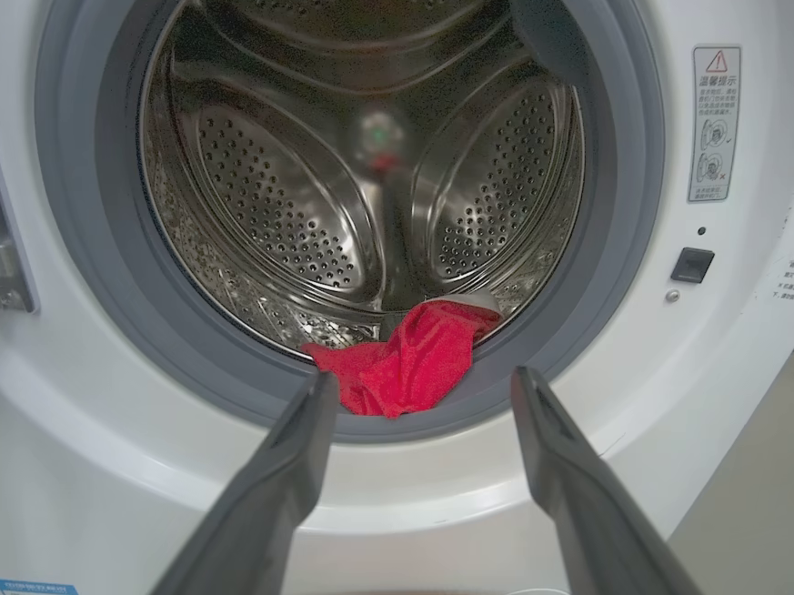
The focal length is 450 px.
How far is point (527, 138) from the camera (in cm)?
55.9
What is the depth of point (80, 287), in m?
0.244
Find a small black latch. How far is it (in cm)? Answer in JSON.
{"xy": [692, 265], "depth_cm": 27.3}
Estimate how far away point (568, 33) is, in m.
0.230
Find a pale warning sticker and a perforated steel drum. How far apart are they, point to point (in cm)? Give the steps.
Pale warning sticker: pixel (714, 123), depth ≈ 23.1 cm
Perforated steel drum: pixel (283, 196), depth ≈ 57.3 cm
Difference across the image ≈ 35.2 cm
Depth difference = 57.3 - 23.1 = 34.2 cm
Total distance = √(difference across the image² + depth difference²) = √(35.2² + 34.2²) = 49.1 cm
